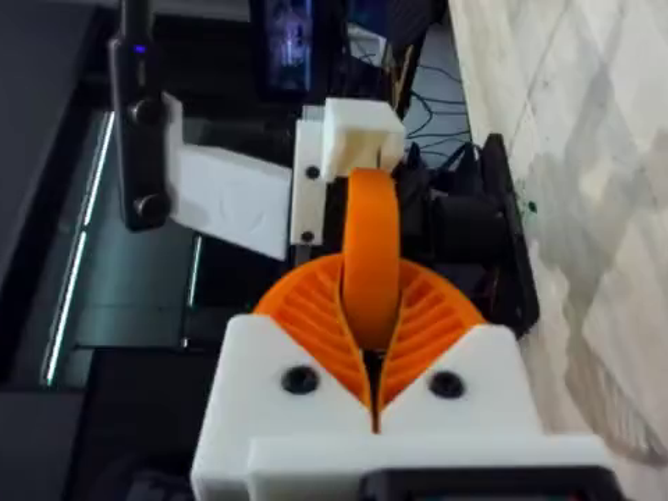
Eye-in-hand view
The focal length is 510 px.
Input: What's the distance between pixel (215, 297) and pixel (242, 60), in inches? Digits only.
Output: 62.5
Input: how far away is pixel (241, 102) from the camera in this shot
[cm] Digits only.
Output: 345.8
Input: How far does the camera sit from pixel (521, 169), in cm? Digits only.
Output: 44.7
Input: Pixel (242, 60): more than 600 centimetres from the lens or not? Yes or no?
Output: No.
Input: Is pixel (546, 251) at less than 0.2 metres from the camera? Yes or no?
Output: No.
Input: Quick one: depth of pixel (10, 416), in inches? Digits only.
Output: 83.3
